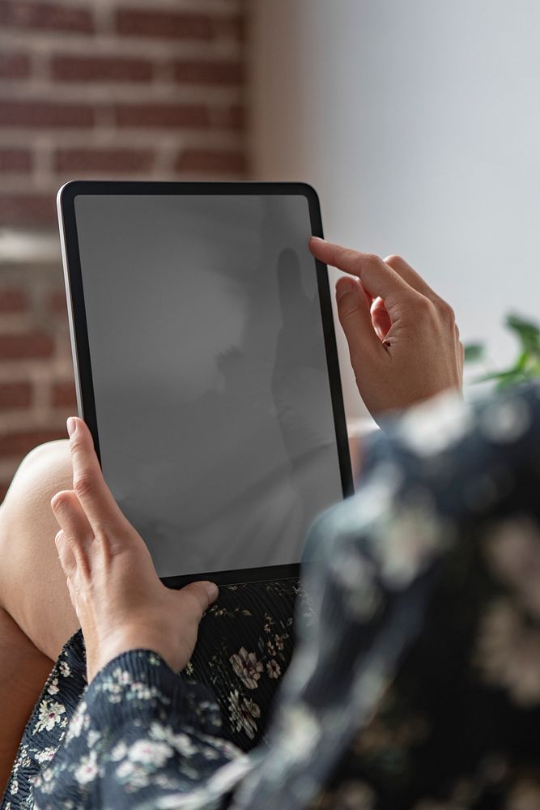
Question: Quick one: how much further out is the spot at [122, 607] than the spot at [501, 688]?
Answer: Roughly 19.2cm farther from the camera.

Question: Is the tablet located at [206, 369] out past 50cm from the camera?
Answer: Yes.

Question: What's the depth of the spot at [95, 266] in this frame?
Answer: Roughly 84.1cm.

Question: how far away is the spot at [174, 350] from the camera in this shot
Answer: I'd say 85.4cm.

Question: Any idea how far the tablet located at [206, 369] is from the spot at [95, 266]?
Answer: 9.0cm

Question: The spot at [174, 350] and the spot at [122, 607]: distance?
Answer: They're about 19.1cm apart.

